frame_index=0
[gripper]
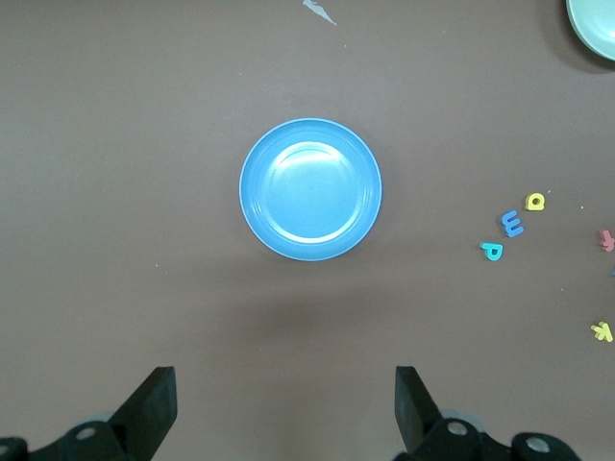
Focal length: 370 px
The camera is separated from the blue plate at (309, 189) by 0.534 m.
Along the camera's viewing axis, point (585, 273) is 0.567 m out.
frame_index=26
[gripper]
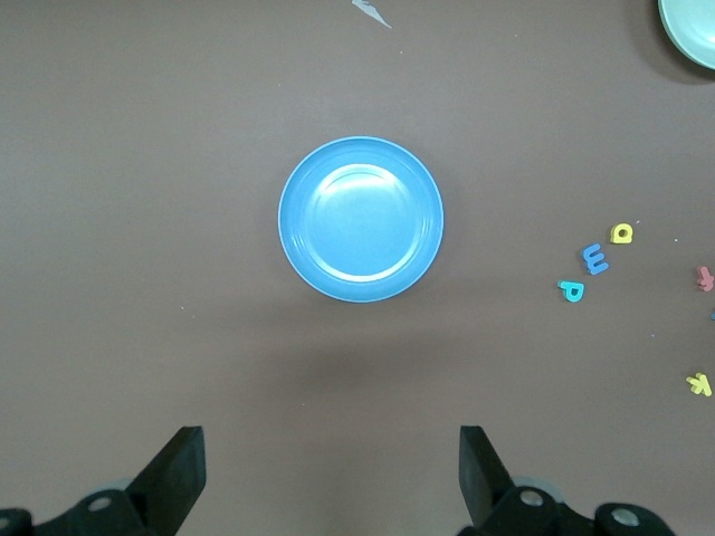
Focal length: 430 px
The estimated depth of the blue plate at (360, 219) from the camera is 0.534 m.
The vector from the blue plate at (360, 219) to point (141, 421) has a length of 0.400 m.
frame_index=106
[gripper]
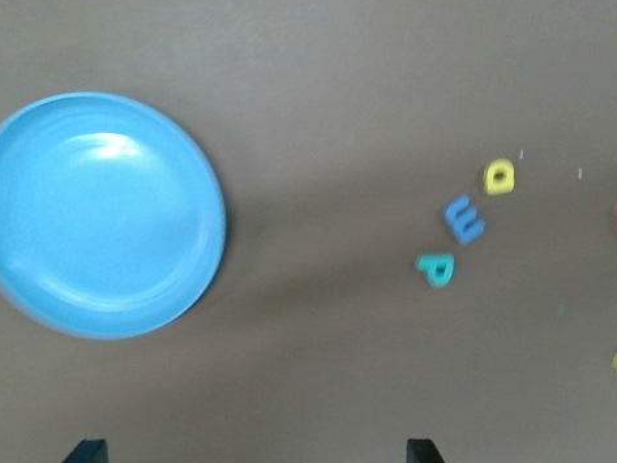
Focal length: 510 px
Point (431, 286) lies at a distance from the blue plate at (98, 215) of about 0.294 m.
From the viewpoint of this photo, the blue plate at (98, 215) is 0.410 m away.
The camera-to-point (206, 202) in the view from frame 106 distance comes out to 0.407 m.
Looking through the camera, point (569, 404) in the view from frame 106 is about 0.500 m away.
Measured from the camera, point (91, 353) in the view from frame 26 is 0.563 m away.
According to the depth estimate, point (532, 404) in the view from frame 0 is 0.598 m from the camera.
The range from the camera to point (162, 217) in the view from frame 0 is 0.544 m.
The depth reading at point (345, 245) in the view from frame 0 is 0.534 m.
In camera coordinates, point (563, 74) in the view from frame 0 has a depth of 0.521 m.
